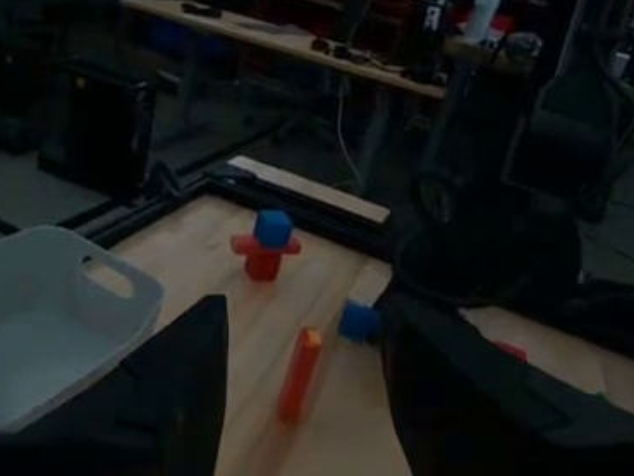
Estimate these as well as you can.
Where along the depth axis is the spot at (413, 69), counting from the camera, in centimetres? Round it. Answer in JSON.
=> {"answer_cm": 286}
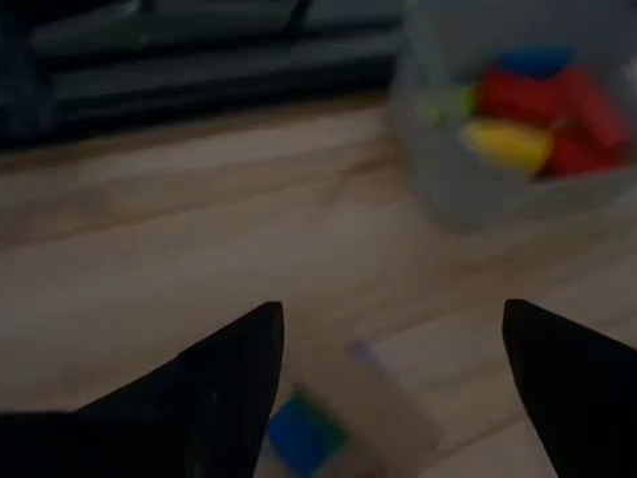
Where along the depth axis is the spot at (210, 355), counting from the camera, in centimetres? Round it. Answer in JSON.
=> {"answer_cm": 7}
